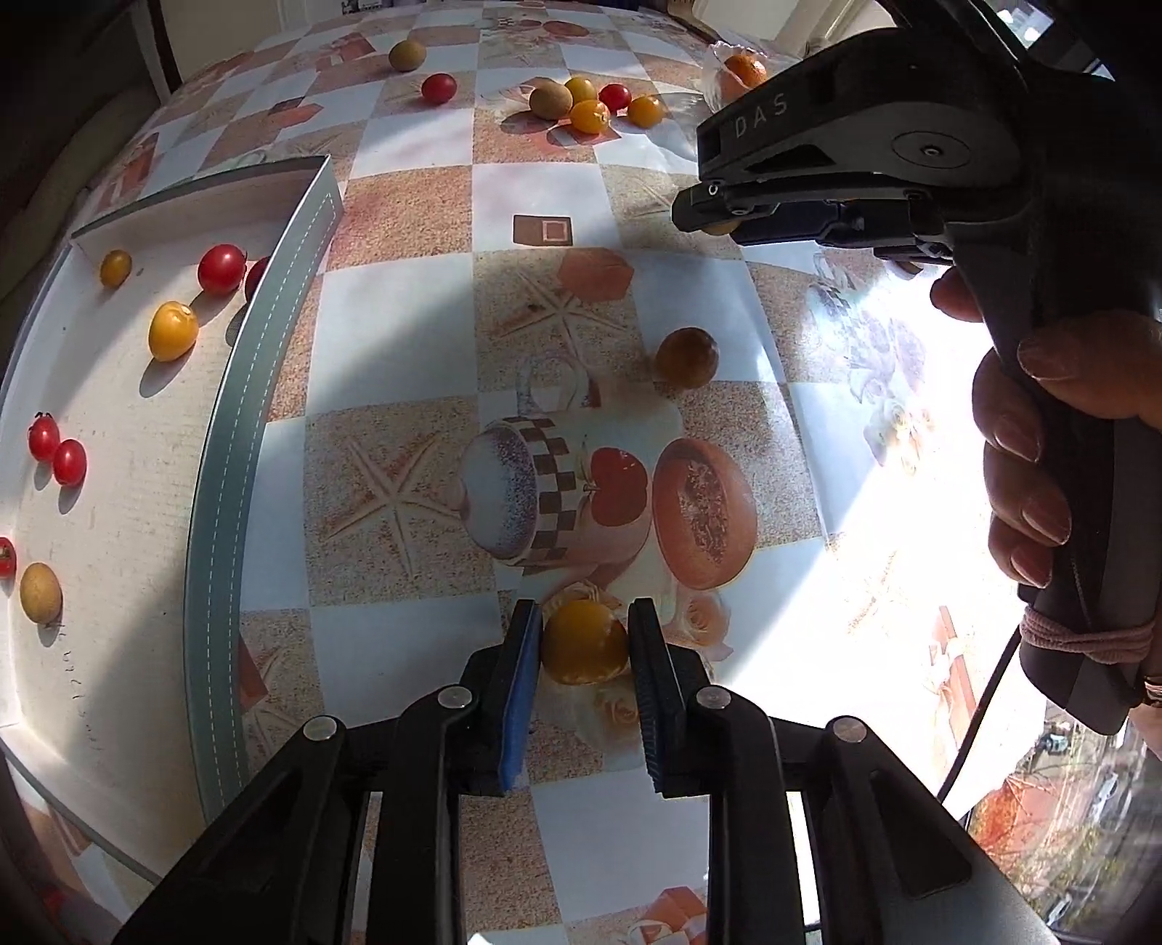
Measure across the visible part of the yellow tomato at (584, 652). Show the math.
Physical span ~ 2.4 cm
Edges: (584, 598), (584, 685)
Span in the image = 685 - 598 = 87 px
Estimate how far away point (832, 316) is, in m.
0.19
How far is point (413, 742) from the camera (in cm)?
6.3
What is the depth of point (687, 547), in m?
0.15
